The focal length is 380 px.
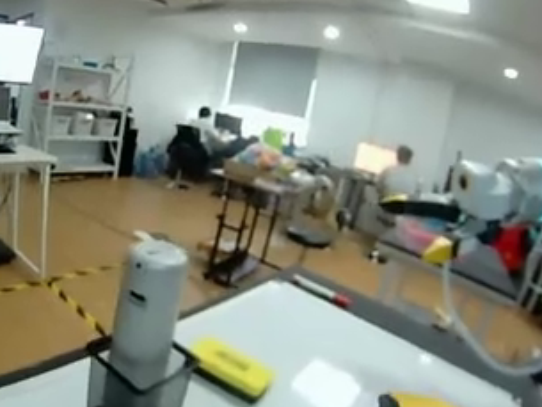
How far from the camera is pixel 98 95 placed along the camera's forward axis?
4.654m

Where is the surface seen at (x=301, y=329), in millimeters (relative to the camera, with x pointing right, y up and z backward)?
(58, -211, -619)

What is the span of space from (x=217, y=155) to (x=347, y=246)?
2284 mm

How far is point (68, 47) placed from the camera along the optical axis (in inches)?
160.44

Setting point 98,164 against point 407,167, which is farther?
point 98,164

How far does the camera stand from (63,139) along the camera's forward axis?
13.082 feet

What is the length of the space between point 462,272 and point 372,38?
366.9cm

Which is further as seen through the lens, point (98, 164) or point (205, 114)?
point (205, 114)

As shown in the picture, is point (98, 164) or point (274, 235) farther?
point (98, 164)

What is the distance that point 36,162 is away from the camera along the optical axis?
1585 millimetres

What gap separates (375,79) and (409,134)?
0.824 meters

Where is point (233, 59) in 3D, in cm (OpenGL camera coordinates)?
(-47.4, 222.5, -553.4)

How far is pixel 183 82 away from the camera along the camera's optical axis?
218.90 inches

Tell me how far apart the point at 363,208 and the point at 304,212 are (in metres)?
1.115

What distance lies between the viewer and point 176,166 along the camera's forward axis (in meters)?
5.351

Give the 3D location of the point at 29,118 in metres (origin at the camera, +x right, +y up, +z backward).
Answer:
(-2.959, 1.167, -3.961)

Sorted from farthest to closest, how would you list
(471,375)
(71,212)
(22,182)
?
(22,182)
(71,212)
(471,375)

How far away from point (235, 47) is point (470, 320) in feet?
16.023

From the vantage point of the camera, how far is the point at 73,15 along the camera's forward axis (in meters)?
3.986

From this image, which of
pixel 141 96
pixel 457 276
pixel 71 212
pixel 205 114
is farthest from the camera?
pixel 205 114

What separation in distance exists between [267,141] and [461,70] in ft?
10.824

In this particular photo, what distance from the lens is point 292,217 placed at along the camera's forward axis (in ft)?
13.096

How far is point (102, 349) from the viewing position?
0.291m
